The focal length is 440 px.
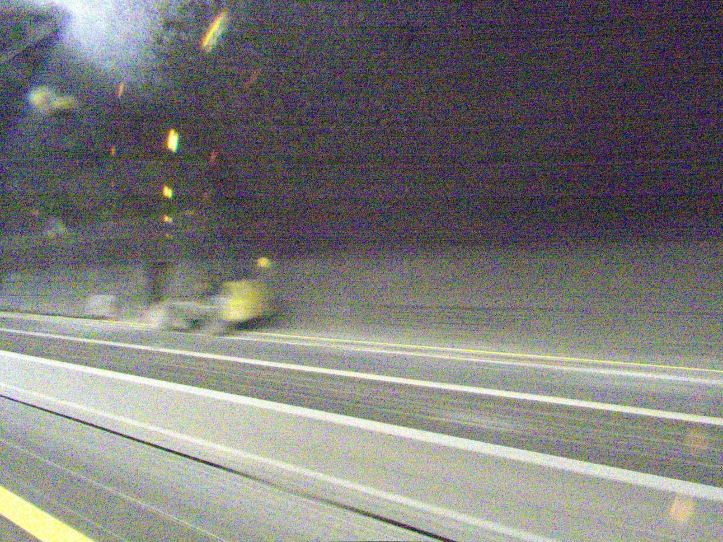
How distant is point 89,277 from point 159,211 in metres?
6.76

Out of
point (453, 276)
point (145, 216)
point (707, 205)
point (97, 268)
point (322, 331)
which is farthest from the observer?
point (97, 268)

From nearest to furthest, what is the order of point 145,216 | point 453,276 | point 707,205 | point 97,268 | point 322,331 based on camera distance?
1. point 707,205
2. point 453,276
3. point 322,331
4. point 145,216
5. point 97,268

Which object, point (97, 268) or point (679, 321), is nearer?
point (679, 321)

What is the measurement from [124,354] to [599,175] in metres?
10.2

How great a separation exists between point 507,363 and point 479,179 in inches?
156

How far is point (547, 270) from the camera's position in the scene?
9208mm

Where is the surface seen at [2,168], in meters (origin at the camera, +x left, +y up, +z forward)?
(14.99, 4.13, 19.27)

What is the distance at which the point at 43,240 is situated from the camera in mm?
22066

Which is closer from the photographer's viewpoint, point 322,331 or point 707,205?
point 707,205

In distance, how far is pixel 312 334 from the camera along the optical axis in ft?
37.7

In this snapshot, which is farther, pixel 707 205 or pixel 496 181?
pixel 496 181

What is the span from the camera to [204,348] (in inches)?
396

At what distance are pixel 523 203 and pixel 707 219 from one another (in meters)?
3.21

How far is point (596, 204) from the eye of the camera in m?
8.58

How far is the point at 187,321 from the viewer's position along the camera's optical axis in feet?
42.2

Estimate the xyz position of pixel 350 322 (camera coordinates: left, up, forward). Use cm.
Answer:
(27, -132, 1180)

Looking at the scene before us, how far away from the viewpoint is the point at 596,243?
868 cm

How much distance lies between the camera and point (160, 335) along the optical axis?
41.2ft

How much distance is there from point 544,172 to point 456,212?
2078mm

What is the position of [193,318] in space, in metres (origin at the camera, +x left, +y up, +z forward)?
(4.78, -1.31, 12.86)

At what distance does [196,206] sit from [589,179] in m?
11.9

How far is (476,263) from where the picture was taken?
10.1 metres
